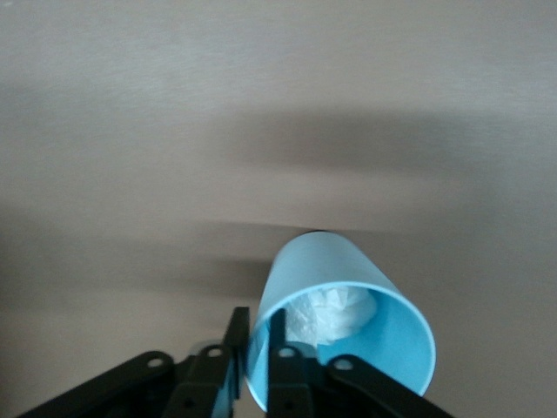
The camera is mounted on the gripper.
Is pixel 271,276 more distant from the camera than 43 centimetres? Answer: nope
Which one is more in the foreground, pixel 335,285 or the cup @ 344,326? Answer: pixel 335,285
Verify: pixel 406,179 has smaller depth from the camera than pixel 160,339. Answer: yep
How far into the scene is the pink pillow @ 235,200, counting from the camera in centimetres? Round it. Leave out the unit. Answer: not in frame
